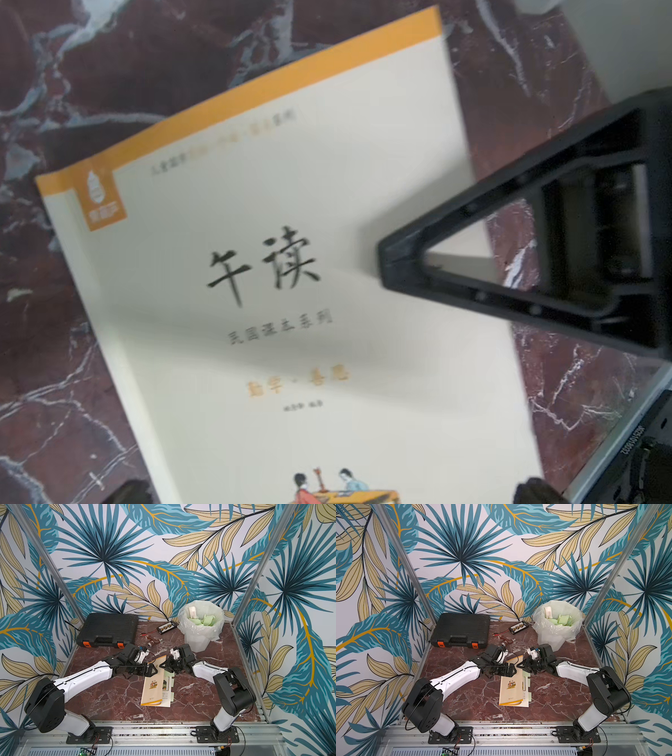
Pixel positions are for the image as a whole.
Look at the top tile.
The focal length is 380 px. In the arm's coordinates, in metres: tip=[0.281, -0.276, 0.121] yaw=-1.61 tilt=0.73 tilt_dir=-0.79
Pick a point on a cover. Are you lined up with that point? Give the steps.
Cover: pixel (290, 353)
Going straight down, the gripper lands at: (247, 420)
Error right in the image ≈ 0.011 m
Error up in the image ≈ 0.026 m
Image right, in the arm's axes = (cos(yaw), sin(yaw)) = (cos(-1.61), sin(-1.61)) = (-0.039, -0.999)
Image up, in the arm's axes = (-sin(yaw), cos(yaw)) = (0.999, -0.039)
Move = error right × image right + error up × image up = 0.011 × (-0.039, -0.999) + 0.026 × (0.999, -0.039) = (0.026, -0.012) m
Goal = tip + move = (0.281, -0.276) + (0.026, -0.012) = (0.307, -0.288) m
Distance to move = √(0.026² + (-0.012)²) = 0.029 m
Lined up (within 0.02 m)? 0.029 ≥ 0.02, so no
